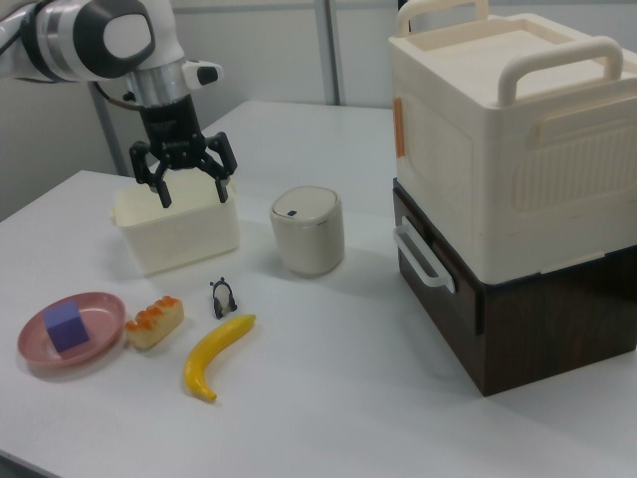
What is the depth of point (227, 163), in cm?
87.1
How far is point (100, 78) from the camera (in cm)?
71.6
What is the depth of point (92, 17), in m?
0.678
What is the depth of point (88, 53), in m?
0.685
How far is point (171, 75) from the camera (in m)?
0.795
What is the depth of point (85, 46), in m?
0.681
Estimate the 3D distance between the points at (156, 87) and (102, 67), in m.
0.100
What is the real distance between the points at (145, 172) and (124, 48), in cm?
24.5
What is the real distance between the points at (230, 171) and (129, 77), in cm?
18.6
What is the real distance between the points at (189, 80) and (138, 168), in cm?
16.2
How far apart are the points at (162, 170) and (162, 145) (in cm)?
3.7
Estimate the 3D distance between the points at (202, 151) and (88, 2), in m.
0.252
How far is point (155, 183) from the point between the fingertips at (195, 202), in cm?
6.5
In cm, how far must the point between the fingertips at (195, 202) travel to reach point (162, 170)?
7.2
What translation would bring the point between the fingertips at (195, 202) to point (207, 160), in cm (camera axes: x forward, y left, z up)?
-3.4, -2.5, 6.0
